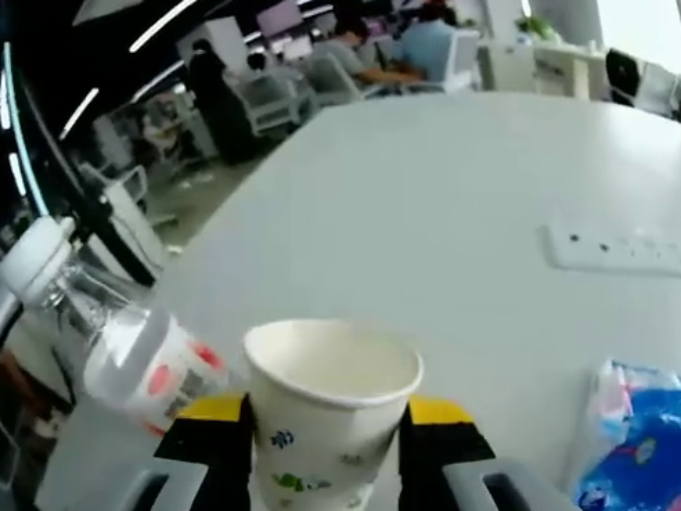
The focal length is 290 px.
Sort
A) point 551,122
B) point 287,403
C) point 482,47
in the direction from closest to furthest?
point 287,403
point 551,122
point 482,47

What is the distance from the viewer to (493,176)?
0.309 m

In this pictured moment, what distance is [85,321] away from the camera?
7.0cm

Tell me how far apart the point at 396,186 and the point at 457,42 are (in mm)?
1669

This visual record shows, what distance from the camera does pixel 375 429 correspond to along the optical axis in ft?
0.248

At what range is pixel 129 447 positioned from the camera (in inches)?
6.41

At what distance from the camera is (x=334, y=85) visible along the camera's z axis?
1702mm

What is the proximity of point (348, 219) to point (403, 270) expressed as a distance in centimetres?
10.3

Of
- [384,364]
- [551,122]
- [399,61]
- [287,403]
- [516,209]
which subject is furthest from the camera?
[399,61]

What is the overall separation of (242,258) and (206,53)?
305.5cm

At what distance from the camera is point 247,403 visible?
0.294ft

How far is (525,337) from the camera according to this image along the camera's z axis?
6.51 inches

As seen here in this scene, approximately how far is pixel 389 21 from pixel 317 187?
296.0 cm

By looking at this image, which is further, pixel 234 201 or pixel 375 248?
pixel 234 201

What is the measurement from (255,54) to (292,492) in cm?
287.6

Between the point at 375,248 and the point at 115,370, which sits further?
the point at 375,248

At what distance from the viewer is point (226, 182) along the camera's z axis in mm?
2729

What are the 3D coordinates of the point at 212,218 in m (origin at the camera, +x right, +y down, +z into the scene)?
(-0.201, -0.061, 0.428)

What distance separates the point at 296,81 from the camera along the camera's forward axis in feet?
7.124

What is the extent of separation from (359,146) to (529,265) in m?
0.350

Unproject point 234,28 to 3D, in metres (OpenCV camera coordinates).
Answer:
(-1.735, -3.969, 3.687)

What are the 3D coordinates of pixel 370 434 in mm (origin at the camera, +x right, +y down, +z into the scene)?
(10, 53, 75)
